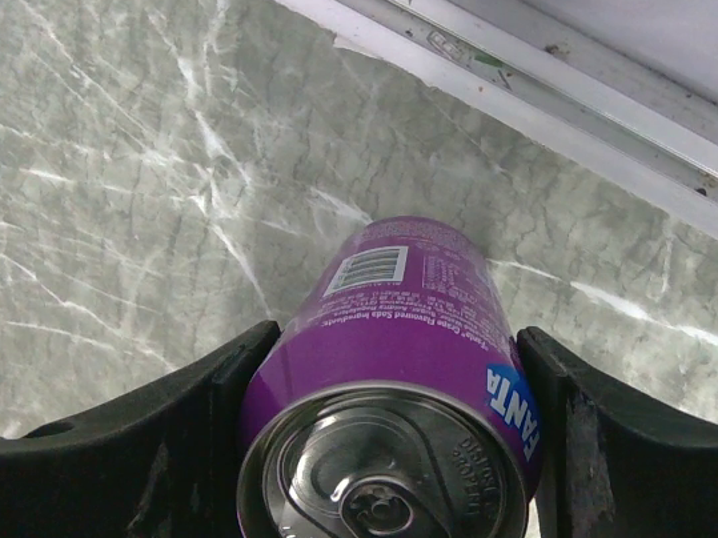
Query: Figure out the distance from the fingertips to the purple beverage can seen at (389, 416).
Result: The gap is 6 centimeters.
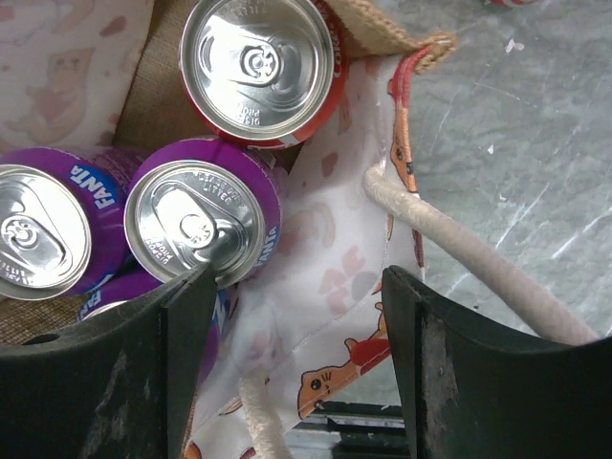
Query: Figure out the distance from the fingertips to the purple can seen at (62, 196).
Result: The gap is 10 centimeters.
